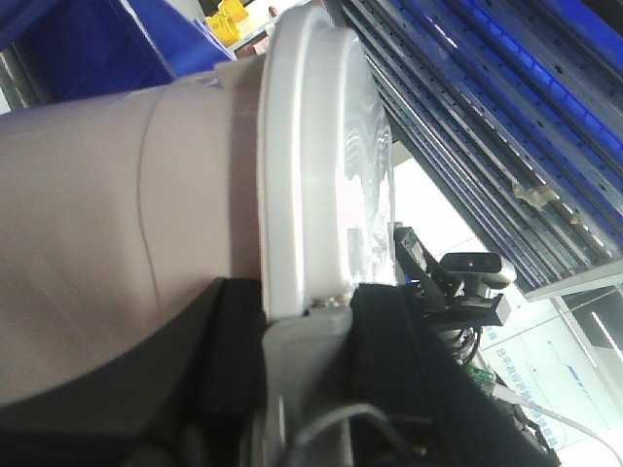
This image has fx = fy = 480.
Depth-wise, of the spot at pixel x=459, y=261 and the spot at pixel x=115, y=222, the nearer is the spot at pixel x=115, y=222.
As far as I can tell, the spot at pixel x=376, y=125 is 6in from the camera.
Comparing the spot at pixel x=275, y=65 with the spot at pixel x=27, y=368, the object at greater depth is the spot at pixel x=27, y=368.
How much farther the spot at pixel x=66, y=141 is than the spot at pixel x=238, y=392 from the camera: 2in.
The spot at pixel x=66, y=141 lies at a distance from the spot at pixel x=459, y=261 of about 17in.
